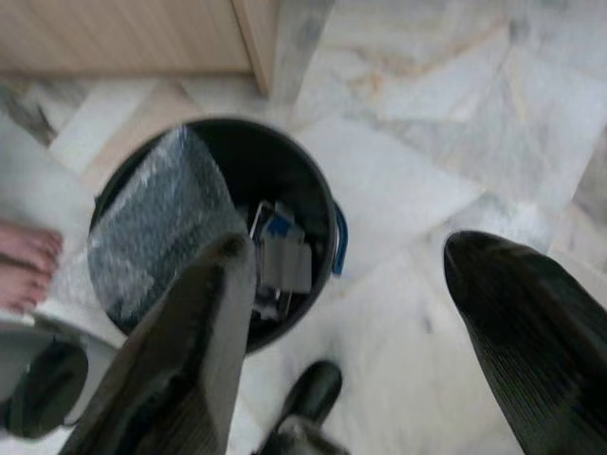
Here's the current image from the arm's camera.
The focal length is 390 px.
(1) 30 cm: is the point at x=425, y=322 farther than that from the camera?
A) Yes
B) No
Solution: A
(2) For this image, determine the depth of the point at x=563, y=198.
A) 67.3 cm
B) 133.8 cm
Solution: A
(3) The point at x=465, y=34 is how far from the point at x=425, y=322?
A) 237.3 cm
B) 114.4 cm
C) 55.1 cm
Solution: C
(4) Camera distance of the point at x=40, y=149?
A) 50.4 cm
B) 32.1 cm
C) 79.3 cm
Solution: C
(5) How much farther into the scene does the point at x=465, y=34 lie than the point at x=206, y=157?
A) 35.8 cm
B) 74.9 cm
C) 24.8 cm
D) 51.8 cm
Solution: C
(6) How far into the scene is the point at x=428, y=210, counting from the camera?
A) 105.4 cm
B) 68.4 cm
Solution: B
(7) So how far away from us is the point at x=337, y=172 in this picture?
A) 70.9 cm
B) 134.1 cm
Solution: A
